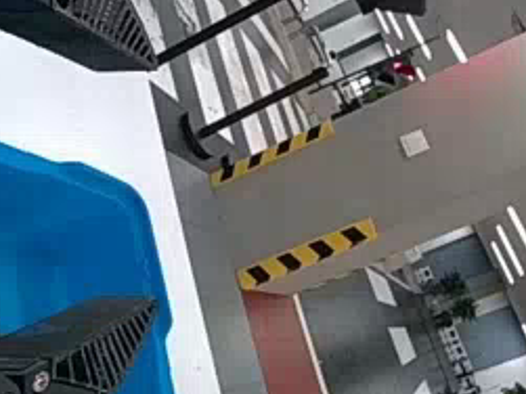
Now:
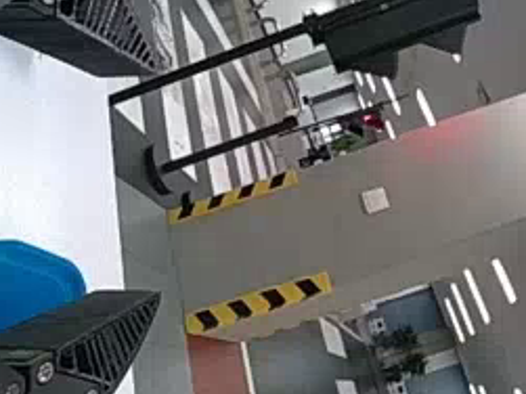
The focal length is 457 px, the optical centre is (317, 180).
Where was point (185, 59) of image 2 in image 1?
[207, 22]
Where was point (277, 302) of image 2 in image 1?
[325, 253]
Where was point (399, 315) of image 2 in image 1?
[445, 262]
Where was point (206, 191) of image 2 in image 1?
[244, 152]
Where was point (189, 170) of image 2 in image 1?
[225, 133]
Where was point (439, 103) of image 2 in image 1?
[470, 41]
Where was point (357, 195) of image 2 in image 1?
[395, 140]
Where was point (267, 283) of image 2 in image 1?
[313, 235]
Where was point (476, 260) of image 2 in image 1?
[521, 197]
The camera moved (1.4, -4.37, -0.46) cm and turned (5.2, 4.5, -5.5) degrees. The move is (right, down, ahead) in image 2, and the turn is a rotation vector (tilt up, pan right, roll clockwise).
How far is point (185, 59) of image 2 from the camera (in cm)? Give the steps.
Match in image 1: (207, 22)
Lens distortion: small
Corrected for the turn = (207, 22) rotated by (-5.2, -4.5, 5.5) degrees = (186, 53)
Disparity in y = 53 - 59 = -6 px, too small to triangulate
Depth by eye ≈ 431.1 cm
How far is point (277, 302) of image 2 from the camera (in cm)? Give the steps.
Match in image 1: (325, 253)
Lens distortion: small
Corrected for the turn = (325, 253) rotated by (-5.2, -4.5, 5.5) degrees = (280, 295)
Disparity in y = 295 - 302 = -7 px, too small to triangulate
Depth by eye ≈ 236.3 cm
